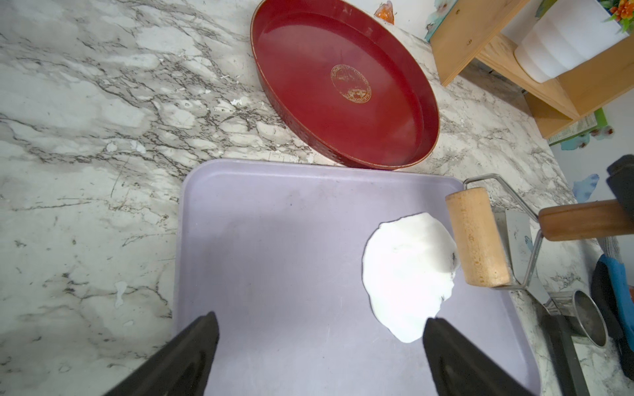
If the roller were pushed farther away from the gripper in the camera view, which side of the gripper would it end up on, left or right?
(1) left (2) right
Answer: (2) right
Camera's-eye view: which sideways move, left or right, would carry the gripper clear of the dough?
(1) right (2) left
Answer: (2) left
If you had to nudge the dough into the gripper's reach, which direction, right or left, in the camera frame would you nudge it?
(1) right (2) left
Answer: (2) left
